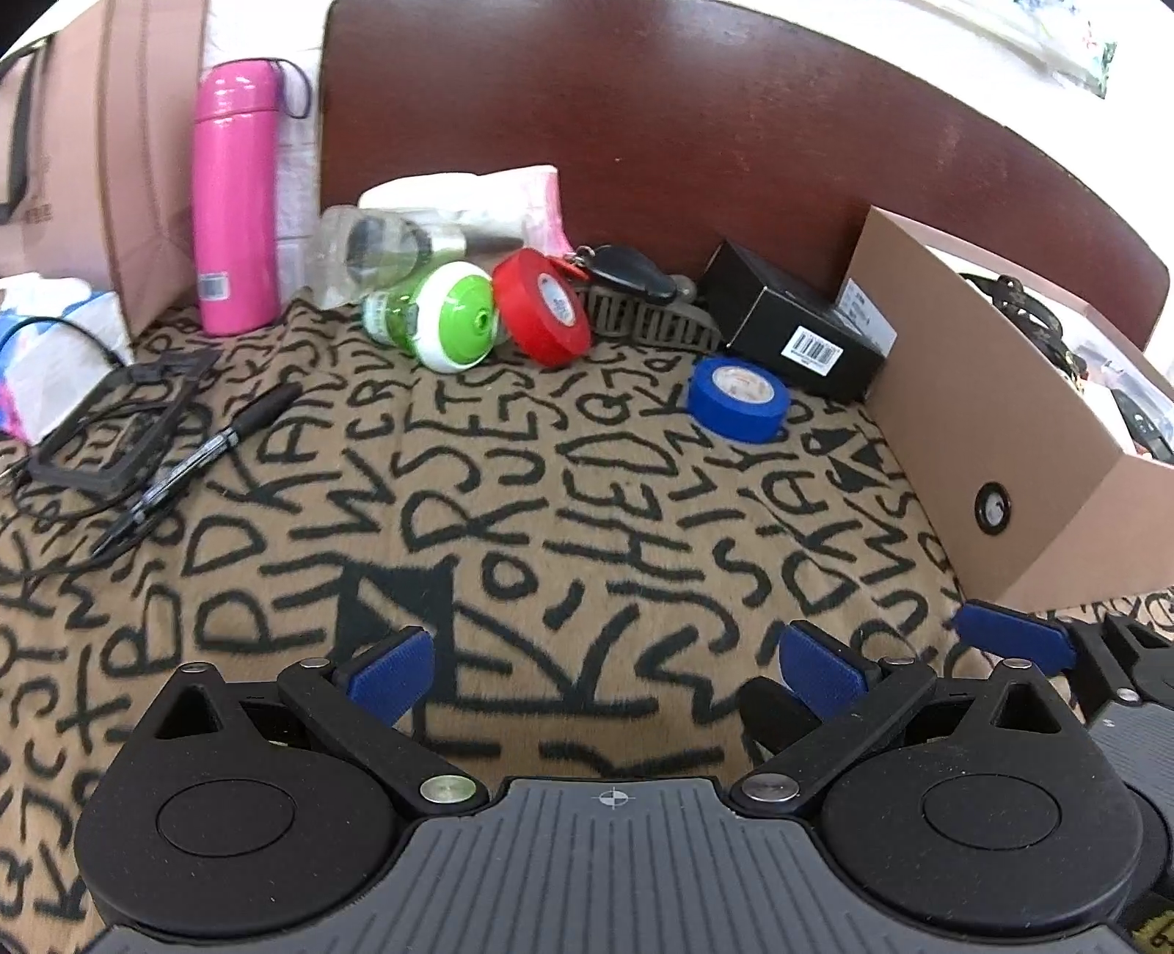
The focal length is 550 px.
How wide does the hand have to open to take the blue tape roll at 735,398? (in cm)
I'd say 5.4 centimetres.
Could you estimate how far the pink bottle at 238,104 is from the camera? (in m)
Roughly 0.219 metres.
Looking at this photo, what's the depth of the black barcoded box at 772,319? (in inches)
Somewhere near 11.6 inches.
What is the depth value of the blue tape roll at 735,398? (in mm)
Roughly 285 millimetres.
